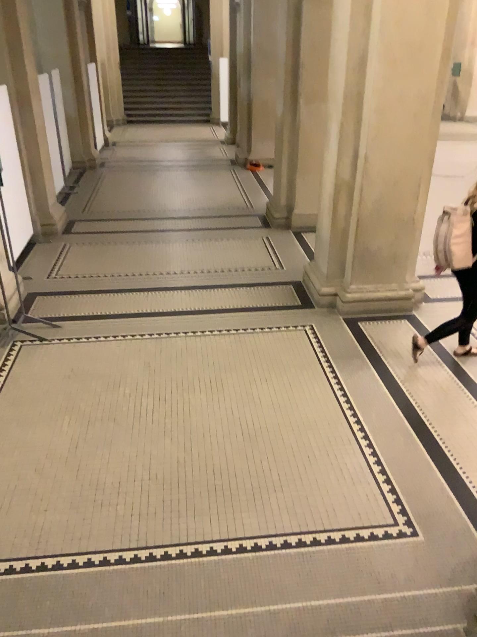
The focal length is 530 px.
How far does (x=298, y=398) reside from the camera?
3975 millimetres

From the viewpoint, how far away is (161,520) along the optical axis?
9.69 feet

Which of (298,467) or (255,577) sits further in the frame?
(298,467)

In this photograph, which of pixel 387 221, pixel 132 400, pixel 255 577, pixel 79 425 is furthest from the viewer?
pixel 387 221

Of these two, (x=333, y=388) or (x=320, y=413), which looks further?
(x=333, y=388)

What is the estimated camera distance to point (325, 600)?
99.0 inches

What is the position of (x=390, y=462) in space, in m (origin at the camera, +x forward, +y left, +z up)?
(3.35, -0.97, -0.96)

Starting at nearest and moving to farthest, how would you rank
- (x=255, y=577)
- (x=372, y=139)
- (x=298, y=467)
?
1. (x=255, y=577)
2. (x=298, y=467)
3. (x=372, y=139)

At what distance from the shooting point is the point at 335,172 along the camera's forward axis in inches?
188

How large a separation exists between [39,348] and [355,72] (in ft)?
11.7

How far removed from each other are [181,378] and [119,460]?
97cm

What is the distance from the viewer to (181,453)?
3.45 meters

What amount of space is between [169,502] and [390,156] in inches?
134

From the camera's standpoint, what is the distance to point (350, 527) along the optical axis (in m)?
2.92

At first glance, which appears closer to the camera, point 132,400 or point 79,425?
point 79,425

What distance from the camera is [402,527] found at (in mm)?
2912

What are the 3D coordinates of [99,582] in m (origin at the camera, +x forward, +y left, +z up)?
(2.61, 0.68, -1.34)

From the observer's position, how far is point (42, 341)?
463 centimetres

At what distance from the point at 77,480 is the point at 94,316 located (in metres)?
2.00

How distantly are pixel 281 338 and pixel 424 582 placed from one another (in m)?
2.48

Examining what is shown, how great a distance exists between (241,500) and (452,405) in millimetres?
1730

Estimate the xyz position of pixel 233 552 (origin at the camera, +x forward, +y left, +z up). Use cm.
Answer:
(278, 2, -127)

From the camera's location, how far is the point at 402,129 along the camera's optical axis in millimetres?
4527
